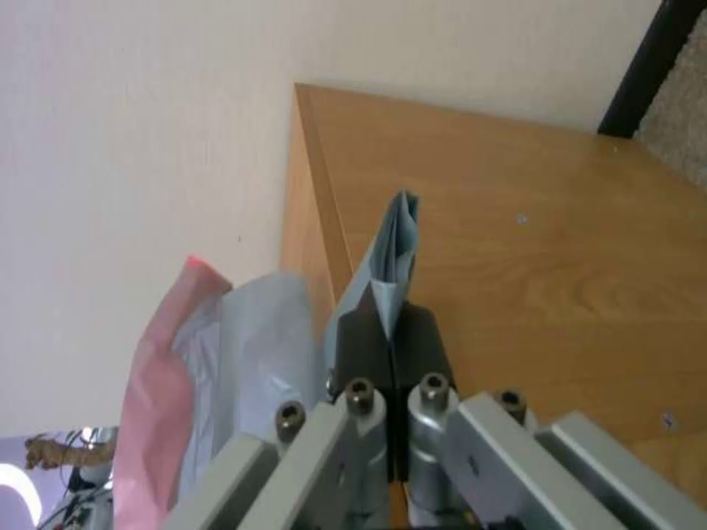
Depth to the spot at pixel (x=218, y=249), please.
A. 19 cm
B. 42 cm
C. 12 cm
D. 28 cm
B.
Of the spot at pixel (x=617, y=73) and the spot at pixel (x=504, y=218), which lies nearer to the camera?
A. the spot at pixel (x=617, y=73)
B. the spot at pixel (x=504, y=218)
B.
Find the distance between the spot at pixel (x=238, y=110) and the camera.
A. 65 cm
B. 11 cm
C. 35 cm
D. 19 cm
C.
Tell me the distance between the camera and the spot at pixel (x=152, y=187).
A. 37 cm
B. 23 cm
A.
